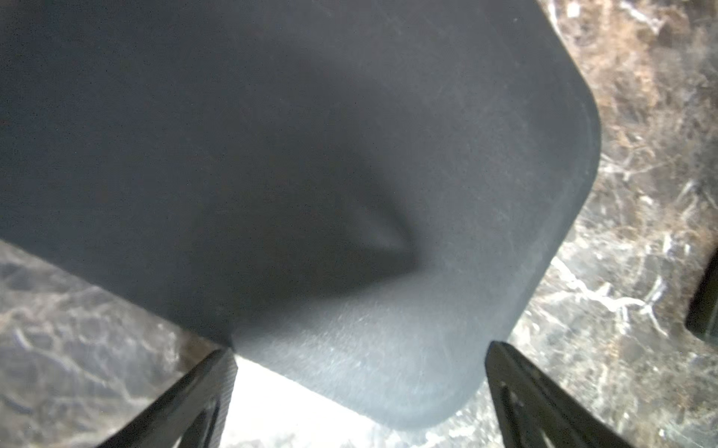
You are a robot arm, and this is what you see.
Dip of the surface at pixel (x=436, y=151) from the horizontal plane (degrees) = 0
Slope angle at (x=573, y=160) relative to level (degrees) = 0
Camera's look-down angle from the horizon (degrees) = 70
